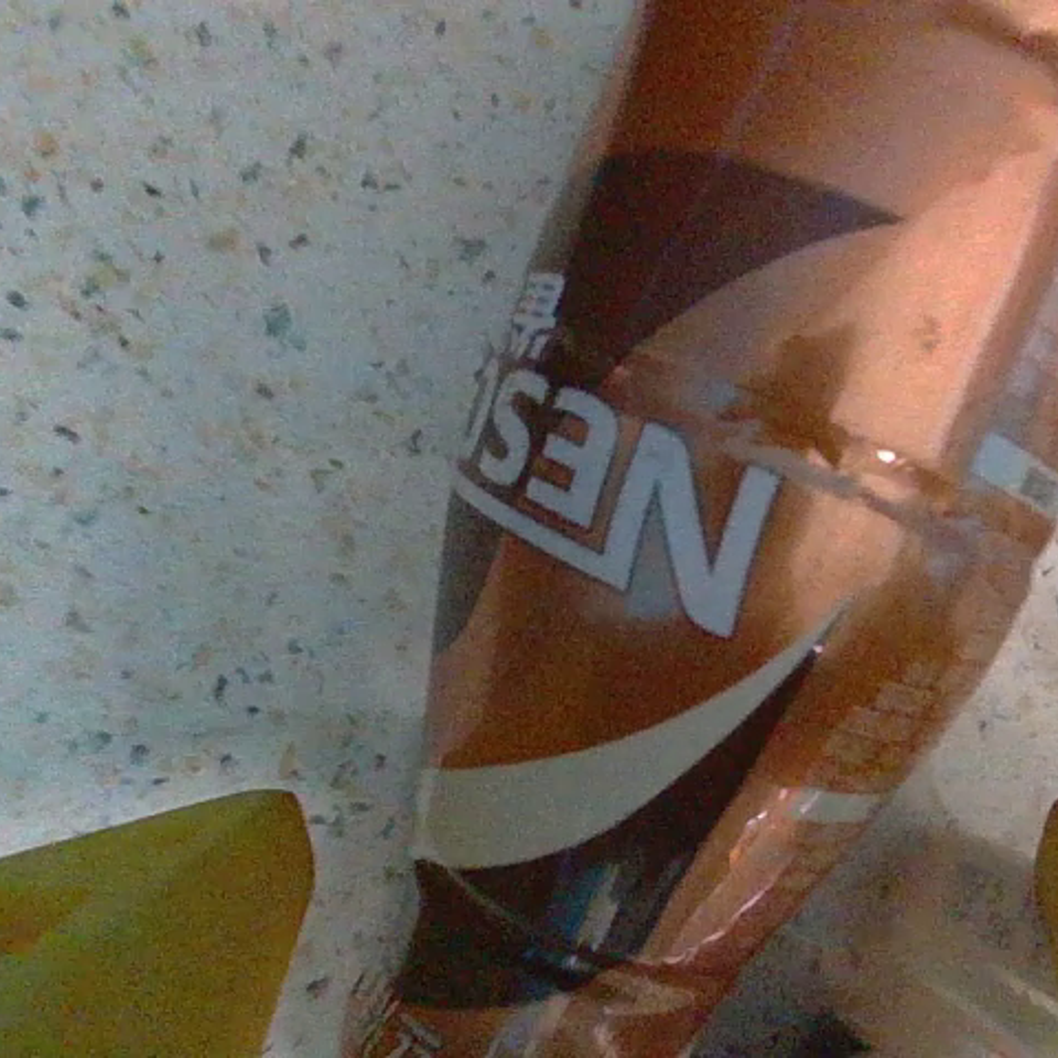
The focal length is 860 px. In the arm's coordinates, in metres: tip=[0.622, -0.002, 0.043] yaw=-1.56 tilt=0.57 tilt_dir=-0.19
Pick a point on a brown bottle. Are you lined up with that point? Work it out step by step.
Brown bottle: at (847, 265)
Where the gripper would land: (670, 842)
Gap right in the image: about 0.008 m
Gap up in the image: about 0.050 m
Image right, in the arm's axes = (cos(yaw), sin(yaw)) = (cos(-1.56), sin(-1.56)) = (0.011, -1.000)
Image up, in the arm's axes = (-sin(yaw), cos(yaw)) = (1.000, 0.011)
Move = gap right * image right + gap up * image up = 0.008 * (0.011, -1.000) + 0.050 * (1.000, 0.011) = (0.050, -0.007) m
Goal = tip + move = (0.622, -0.002) + (0.050, -0.007) = (0.672, -0.009) m
Distance to move = sqrt(0.050^2 + (-0.007)^2) = 0.050 m
Lined up (within 0.02 m)? 0.050 >= 0.02, so no
